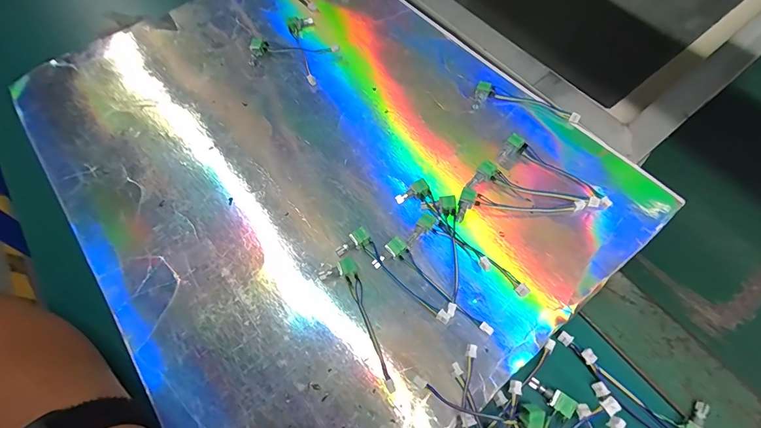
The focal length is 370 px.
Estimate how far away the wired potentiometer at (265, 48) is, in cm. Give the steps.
Edges: (249, 60), (338, 47)
Actual span ≈ 9.1 cm
Span in the image = sqrt((338 - 249)^2 + (60 - 47)^2) = 90 px
Distance = focal length * actual span / span in the image = 370 * 9.1 / 90 = 37.4 cm
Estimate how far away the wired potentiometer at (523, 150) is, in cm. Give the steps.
Edges: (507, 138), (610, 206)
Actual span ≈ 10.0 cm
Span in the image = sqrt((610 - 507)^2 + (206 - 138)^2) = 123 px
Distance = focal length * actual span / span in the image = 370 * 10.0 / 123 = 30.1 cm
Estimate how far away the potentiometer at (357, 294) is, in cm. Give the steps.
Edges: (321, 271), (395, 390)
Actual span ≈ 9.5 cm
Span in the image = sqrt((395 - 321)^2 + (390 - 271)^2) = 140 px
Distance = focal length * actual span / span in the image = 370 * 9.5 / 140 = 25.1 cm
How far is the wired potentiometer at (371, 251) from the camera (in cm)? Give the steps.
Edges: (348, 238), (440, 311)
Actual span ≈ 8.3 cm
Span in the image = sqrt((440 - 348)^2 + (311 - 238)^2) = 117 px
Distance = focal length * actual span / span in the image = 370 * 8.3 / 117 = 26.2 cm
